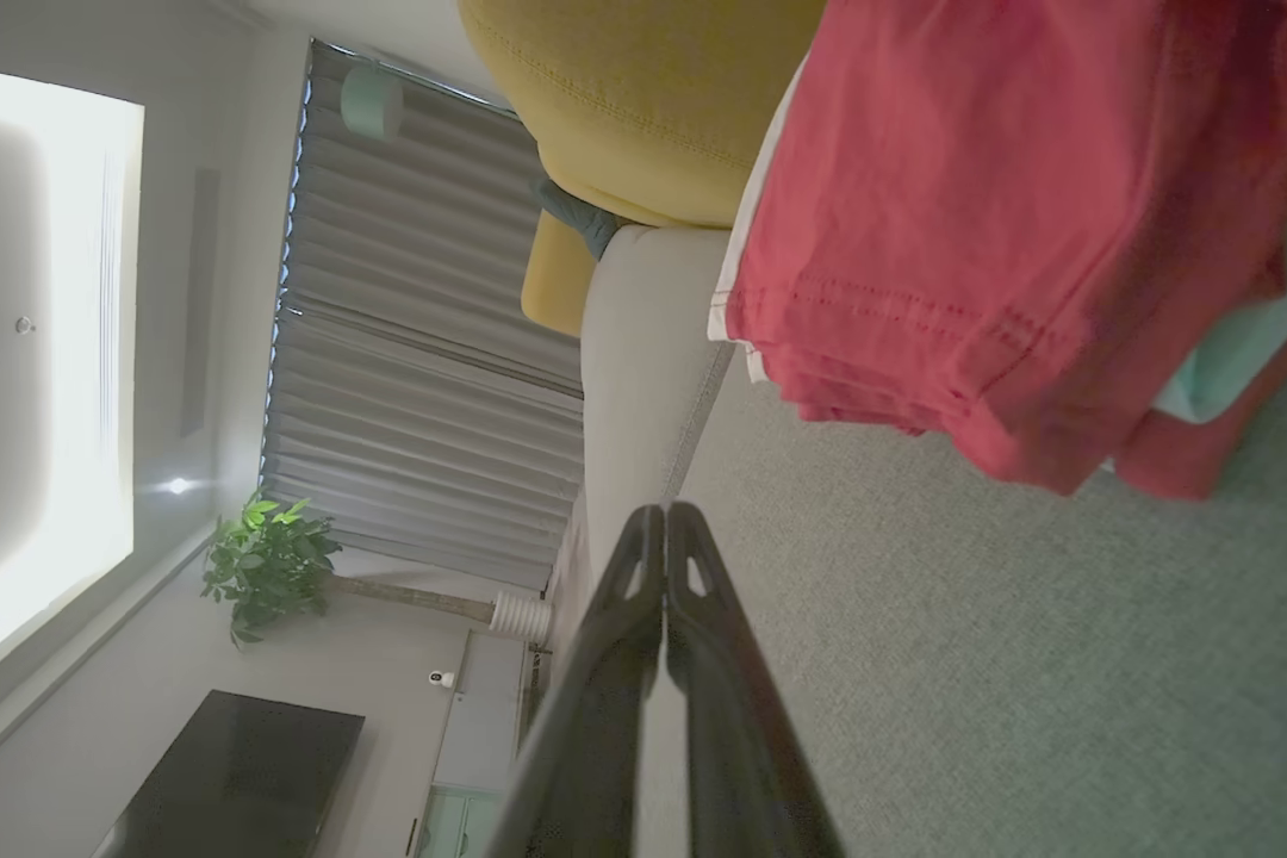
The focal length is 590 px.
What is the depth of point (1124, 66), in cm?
9.3
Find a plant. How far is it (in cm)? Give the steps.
Position in the image: (269, 570)
Opposite edges: (252, 641), (284, 511)
Size in the image = sqrt((284 - 252)^2 + (641 - 511)^2) = 134 px
Real size ≈ 71.8 cm
Distance = focal length * real size / size in the image = 590 * 71.8 / 134 = 316.1 cm
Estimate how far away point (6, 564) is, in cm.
225.3
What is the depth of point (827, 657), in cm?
21.3
